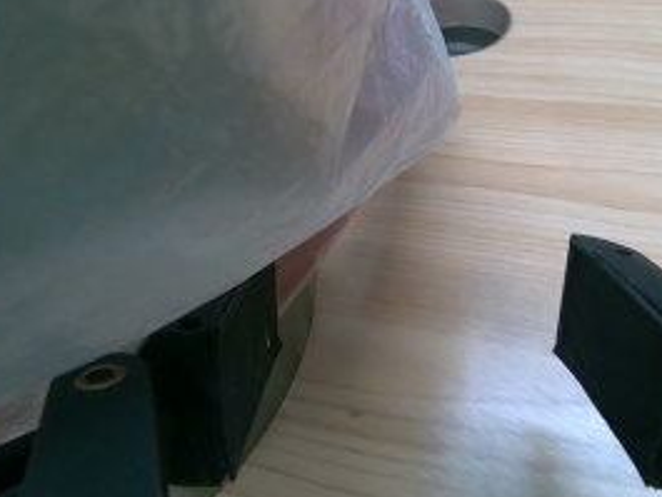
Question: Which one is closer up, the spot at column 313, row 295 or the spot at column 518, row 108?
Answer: spot at column 313, row 295

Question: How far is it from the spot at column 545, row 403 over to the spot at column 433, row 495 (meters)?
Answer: 0.035

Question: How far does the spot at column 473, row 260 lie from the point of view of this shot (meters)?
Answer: 0.158

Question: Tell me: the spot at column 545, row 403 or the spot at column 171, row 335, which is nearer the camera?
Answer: spot at column 171, row 335

